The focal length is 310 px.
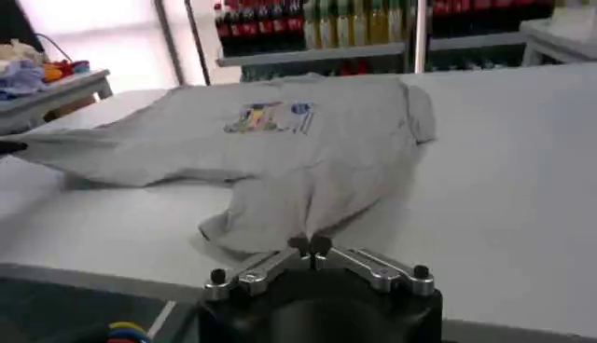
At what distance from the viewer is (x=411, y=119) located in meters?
0.450

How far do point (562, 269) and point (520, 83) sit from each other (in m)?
0.448

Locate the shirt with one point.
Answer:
(281, 140)

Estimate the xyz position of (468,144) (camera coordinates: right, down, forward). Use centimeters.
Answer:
(20.7, -4.1, 38.1)

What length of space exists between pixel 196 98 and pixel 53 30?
2537mm

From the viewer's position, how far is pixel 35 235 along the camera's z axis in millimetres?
332

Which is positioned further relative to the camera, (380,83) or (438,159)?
(380,83)

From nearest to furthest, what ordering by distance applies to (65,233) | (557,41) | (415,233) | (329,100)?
1. (415,233)
2. (65,233)
3. (329,100)
4. (557,41)

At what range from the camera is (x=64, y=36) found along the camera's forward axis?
2.365m

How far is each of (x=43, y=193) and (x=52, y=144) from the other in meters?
0.071

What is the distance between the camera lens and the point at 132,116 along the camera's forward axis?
2.100 ft

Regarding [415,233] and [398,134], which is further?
[398,134]

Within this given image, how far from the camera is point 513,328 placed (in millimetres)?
186

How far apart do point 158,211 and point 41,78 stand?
1186mm

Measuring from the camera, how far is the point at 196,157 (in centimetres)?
42.1

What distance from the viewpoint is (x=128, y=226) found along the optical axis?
0.326 meters

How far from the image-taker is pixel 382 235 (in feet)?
0.876

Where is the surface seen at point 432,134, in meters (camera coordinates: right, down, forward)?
(0.174, -0.057, 0.412)
